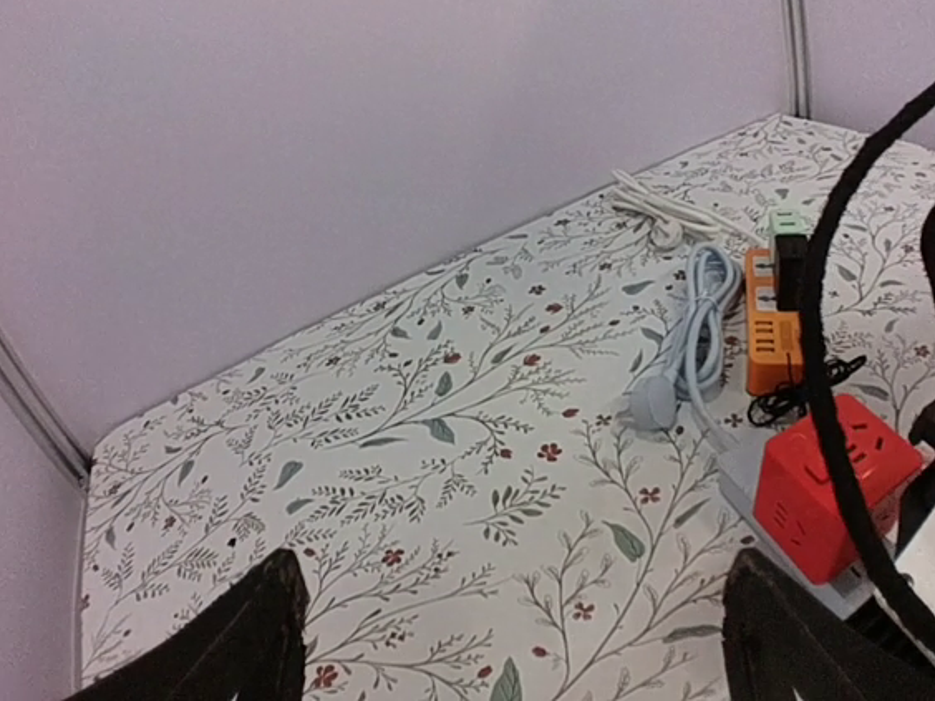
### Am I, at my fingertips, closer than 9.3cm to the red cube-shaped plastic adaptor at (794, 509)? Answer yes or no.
no

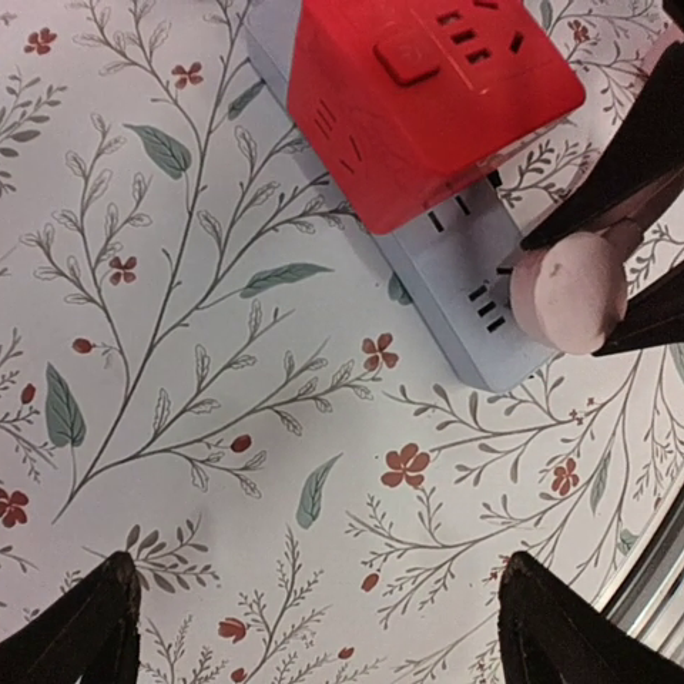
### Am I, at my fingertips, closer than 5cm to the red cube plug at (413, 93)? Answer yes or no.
no

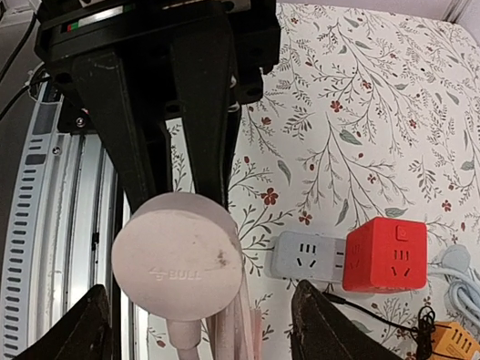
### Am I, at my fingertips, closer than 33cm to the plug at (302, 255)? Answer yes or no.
yes

